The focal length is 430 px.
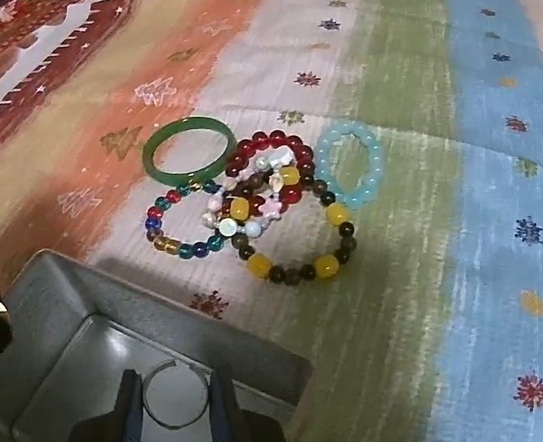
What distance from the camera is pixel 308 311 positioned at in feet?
0.778

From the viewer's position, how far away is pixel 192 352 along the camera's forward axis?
0.663 ft

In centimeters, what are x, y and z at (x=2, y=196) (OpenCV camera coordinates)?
(-22.6, -2.7, 31.7)

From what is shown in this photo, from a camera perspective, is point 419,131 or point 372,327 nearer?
point 372,327

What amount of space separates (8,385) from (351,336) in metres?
0.184

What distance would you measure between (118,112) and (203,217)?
0.542ft

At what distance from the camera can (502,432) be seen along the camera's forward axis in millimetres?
181

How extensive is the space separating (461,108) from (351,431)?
0.278m

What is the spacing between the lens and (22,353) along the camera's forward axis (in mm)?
183

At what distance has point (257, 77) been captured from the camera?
1.257 ft

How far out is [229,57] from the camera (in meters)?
0.409

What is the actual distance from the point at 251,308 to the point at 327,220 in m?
0.078

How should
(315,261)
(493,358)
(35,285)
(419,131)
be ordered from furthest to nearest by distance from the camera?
(419,131) → (315,261) → (493,358) → (35,285)

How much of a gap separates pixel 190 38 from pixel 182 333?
14.50 inches

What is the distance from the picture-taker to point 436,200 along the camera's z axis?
280 mm

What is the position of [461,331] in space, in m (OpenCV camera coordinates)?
(0.110, 0.057, 0.221)

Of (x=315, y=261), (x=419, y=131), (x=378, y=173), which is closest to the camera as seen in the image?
(x=315, y=261)

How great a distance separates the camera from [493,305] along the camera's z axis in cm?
22.9

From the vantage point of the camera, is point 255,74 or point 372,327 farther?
point 255,74

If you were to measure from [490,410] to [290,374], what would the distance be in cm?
11.8

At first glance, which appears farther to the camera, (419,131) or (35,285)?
(419,131)

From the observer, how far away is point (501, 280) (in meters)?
0.239

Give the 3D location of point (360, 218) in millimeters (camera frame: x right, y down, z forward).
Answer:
(58, -3, 275)
